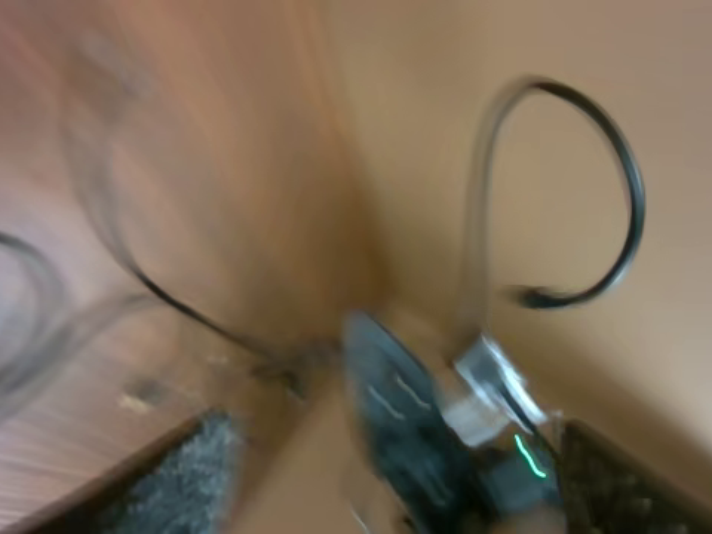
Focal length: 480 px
Seen from the camera, of the spot at pixel column 705, row 143 and the spot at pixel column 310, row 349 the further one is the spot at pixel column 310, row 349.
Along the camera's viewing axis, the spot at pixel column 568, row 279 is 58.6 centimetres out.
Depth comparison of the spot at pixel column 473, row 255 and the spot at pixel column 106, row 58: the farther is the spot at pixel column 473, row 255.
The actual distance between the spot at pixel column 177, row 187 and the spot at pixel column 106, row 58 is close to 13.6 centimetres.
As for the spot at pixel column 177, row 187 and the spot at pixel column 494, row 384, the farther away is the spot at pixel column 177, row 187.
In the real scene, the spot at pixel column 494, row 384 and the spot at pixel column 568, row 279 are separated by 26.9 centimetres, point to point.
